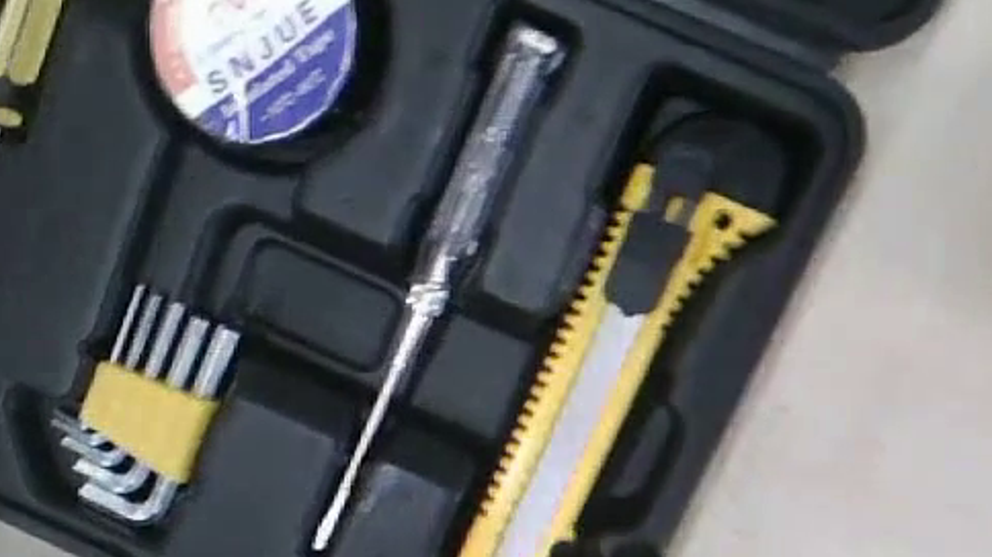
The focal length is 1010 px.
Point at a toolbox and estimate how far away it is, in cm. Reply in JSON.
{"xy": [177, 302], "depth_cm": 26.0}
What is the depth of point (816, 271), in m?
0.251
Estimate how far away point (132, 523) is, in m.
0.265
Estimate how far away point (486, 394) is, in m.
0.260
